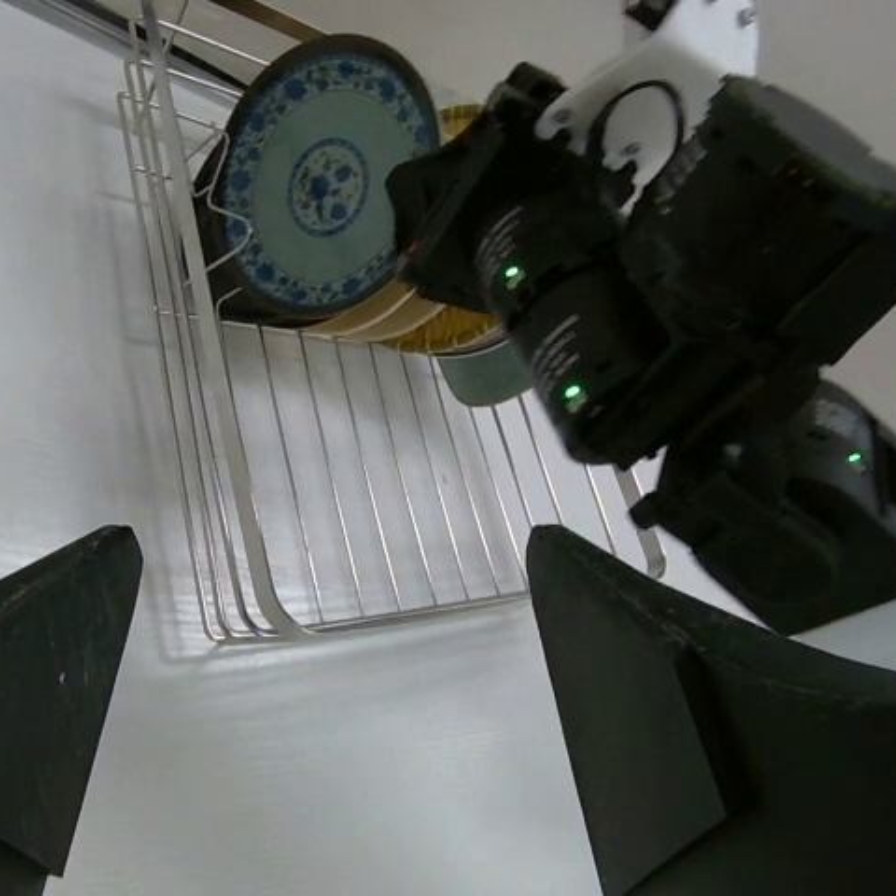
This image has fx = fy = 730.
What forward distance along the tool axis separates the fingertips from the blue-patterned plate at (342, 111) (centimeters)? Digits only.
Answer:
31.1
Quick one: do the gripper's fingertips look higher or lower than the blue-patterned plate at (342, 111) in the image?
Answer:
lower
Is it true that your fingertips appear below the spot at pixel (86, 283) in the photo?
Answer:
yes
